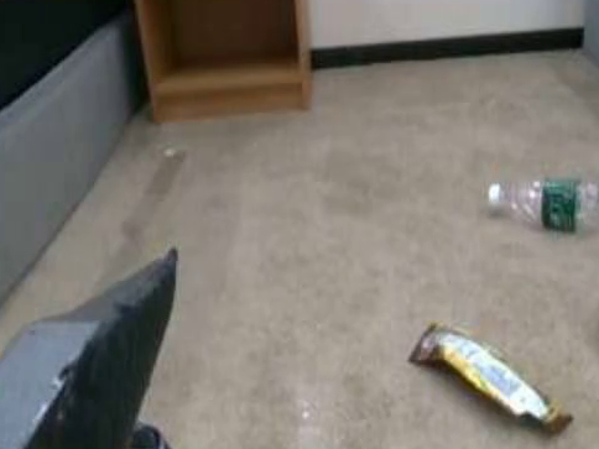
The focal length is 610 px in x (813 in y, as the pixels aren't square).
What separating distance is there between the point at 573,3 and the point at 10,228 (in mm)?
1578

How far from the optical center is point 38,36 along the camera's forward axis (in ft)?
4.034

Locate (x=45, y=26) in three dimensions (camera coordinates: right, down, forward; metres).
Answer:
(-0.494, -0.288, 1.259)

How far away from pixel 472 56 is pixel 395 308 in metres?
1.155

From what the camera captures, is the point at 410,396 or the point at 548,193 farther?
the point at 548,193

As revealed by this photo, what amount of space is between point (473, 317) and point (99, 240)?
677 millimetres

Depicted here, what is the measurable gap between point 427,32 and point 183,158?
846mm

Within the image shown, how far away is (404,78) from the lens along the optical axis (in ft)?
5.639

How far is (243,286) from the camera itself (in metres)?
0.950

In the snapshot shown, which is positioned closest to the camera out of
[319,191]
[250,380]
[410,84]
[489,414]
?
[489,414]

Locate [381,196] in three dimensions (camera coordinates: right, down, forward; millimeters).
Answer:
(159, -40, 1150)

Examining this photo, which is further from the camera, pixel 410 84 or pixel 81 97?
pixel 410 84

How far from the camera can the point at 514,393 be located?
0.654 metres

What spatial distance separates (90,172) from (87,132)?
0.061m

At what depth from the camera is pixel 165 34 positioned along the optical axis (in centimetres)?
173.0

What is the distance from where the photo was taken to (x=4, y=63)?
3.585ft

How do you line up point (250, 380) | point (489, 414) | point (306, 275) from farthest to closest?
point (306, 275), point (250, 380), point (489, 414)

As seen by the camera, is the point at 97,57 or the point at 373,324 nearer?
the point at 373,324

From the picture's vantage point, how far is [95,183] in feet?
4.380

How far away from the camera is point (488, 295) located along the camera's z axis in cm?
85.5

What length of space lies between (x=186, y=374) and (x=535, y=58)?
4.511ft

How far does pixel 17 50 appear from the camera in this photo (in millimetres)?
1146

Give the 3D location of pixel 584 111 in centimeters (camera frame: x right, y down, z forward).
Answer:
(68.2, -20.3, 139.5)
